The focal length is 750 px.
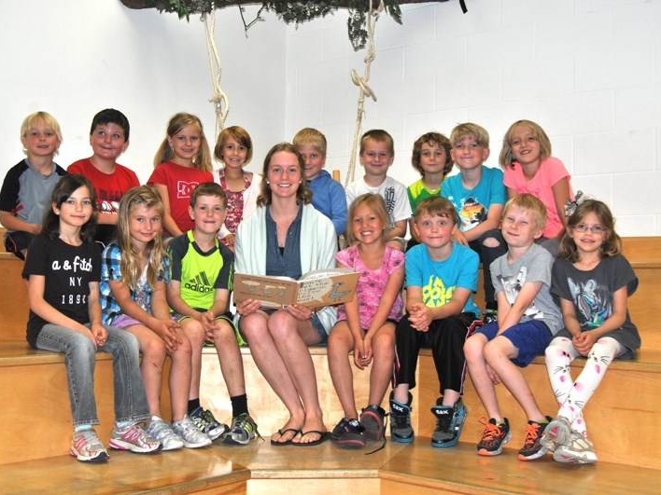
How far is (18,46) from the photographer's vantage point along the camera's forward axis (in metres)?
3.68

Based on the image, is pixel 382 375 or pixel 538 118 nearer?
pixel 382 375

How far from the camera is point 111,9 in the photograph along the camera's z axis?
162 inches

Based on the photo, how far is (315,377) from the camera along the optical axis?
102 inches

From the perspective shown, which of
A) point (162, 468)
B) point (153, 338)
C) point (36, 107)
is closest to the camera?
point (162, 468)

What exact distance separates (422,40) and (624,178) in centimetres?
147

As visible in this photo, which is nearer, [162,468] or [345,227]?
[162,468]

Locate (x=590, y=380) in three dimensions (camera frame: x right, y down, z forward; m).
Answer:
(0.77, 0.40, 2.24)

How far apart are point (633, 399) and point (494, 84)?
7.69 ft

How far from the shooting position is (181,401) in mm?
2506

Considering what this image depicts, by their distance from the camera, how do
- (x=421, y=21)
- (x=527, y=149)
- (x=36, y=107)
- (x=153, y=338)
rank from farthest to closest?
(x=421, y=21) > (x=36, y=107) > (x=527, y=149) > (x=153, y=338)

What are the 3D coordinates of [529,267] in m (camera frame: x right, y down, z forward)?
(0.68, 0.07, 2.58)

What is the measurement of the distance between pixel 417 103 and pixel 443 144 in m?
1.11

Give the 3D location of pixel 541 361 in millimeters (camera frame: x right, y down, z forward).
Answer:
(684, 369, 2441)

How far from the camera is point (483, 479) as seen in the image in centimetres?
203

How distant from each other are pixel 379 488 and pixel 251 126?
3.19m

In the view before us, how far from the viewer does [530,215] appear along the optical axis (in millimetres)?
2607

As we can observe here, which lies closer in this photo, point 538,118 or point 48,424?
point 48,424

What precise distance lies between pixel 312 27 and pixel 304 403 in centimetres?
318

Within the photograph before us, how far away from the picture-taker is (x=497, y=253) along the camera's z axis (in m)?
2.97

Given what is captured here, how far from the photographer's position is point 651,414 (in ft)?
7.25

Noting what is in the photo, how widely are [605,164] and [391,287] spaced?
5.48 feet

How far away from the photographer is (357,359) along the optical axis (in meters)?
2.63
